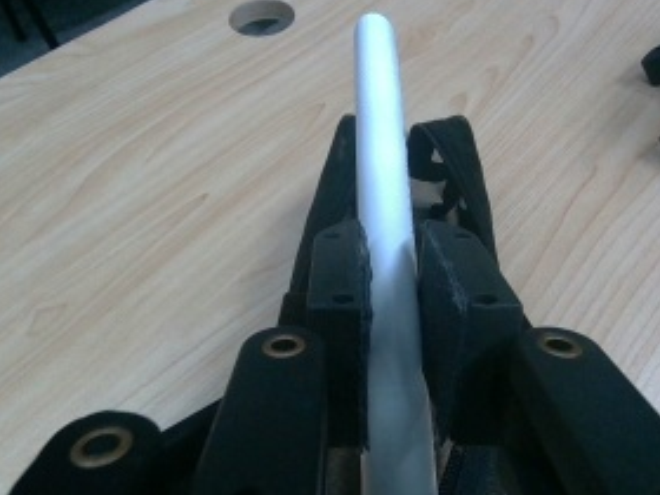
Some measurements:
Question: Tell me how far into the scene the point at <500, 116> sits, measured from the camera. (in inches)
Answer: 12.6 in.

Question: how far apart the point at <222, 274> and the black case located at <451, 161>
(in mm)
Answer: 128 mm.

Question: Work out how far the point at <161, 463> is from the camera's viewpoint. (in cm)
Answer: 6.1 cm.

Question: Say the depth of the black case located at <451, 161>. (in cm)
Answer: 20.5 cm.

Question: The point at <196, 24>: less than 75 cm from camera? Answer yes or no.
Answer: Yes.

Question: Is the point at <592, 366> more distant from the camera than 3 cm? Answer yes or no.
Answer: Yes.

